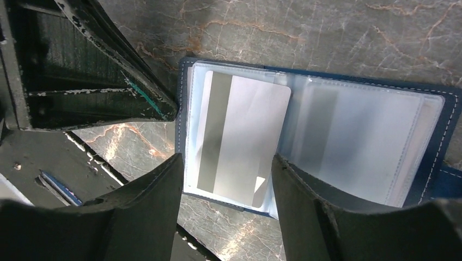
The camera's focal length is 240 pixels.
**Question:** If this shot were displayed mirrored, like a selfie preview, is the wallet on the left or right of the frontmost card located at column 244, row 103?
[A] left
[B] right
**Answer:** A

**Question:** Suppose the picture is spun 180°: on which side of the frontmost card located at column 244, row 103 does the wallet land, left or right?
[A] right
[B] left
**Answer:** B

